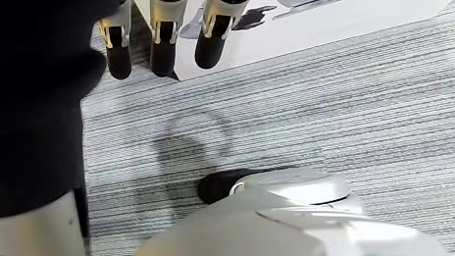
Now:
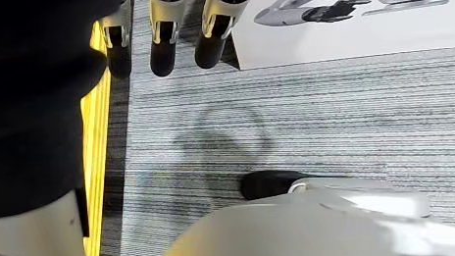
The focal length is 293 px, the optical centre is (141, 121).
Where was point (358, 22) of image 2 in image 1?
[271, 25]
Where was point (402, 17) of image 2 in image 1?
[308, 16]
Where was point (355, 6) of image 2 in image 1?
[264, 12]
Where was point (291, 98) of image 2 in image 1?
[229, 101]
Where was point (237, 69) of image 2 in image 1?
[177, 80]
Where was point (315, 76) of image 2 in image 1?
[246, 77]
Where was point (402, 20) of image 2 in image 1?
[308, 18]
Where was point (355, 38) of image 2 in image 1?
[273, 39]
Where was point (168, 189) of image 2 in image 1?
[130, 208]
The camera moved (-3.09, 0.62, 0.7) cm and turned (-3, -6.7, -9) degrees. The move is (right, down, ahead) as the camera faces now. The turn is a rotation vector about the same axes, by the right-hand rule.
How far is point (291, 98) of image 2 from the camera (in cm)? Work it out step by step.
In image 1: (229, 101)
Lens distortion: small
Without the rotation = (229, 101) rotated by (3, 6.7, 9) degrees = (272, 102)
Disparity in x = 272 − 291 = -19 px
Pixels from centre = 272 − 141 = 131 px
Depth = (focal length × move right − pixels from centre × move ahead) ÷ disparity = (293 × (-3.09) − 131 × 0.7) ÷ (-19) = (-905.37 − 91.7) ÷ (-19) = -997.07 ÷ (-19) = 52.5 cm
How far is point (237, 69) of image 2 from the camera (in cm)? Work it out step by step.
In image 1: (177, 80)
Lens distortion: small
Without the rotation = (177, 80) rotated by (3, 6.7, 9) degrees = (220, 72)
Disparity in x = 220 − 237 = -17 px
Pixels from centre = 220 − 141 = 79 px
Depth = (focal length × move right − pixels from centre × move ahead) ÷ disparity = (293 × (-3.09) − 79 × 0.7) ÷ (-17) = (-905.37 − 55.3) ÷ (-17) = -960.67 ÷ (-17) = 56.5 cm
